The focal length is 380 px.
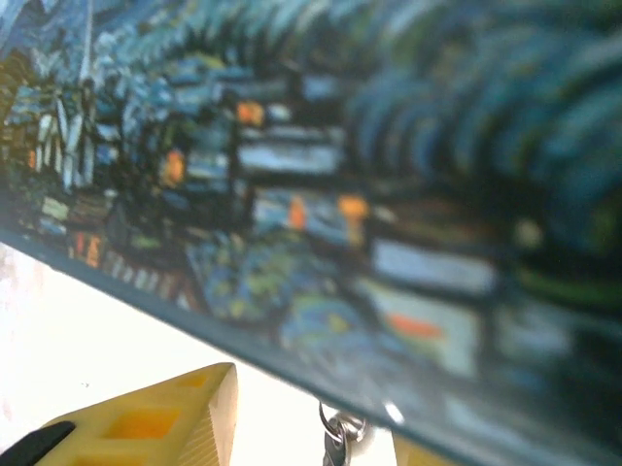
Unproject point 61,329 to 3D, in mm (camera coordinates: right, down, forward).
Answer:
(-150, 56, 227)

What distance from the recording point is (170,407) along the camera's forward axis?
0.071 meters

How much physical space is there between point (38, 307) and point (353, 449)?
0.790 ft

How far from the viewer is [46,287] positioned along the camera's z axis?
0.244 m

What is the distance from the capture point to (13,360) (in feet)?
0.904

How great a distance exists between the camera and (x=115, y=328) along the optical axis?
0.189 meters

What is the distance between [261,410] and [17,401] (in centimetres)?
24.2

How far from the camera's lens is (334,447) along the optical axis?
110mm

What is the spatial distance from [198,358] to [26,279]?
7.72 inches

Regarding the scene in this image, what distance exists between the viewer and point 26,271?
267 mm

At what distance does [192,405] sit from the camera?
7.0 centimetres

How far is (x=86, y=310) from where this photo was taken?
20.8 cm

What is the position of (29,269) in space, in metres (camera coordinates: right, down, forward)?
(-0.196, 0.022, 0.263)

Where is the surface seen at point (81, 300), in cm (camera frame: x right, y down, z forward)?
(-12.9, 3.6, 21.3)

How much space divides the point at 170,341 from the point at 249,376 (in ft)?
0.155

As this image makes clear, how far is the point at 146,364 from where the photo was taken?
171 mm
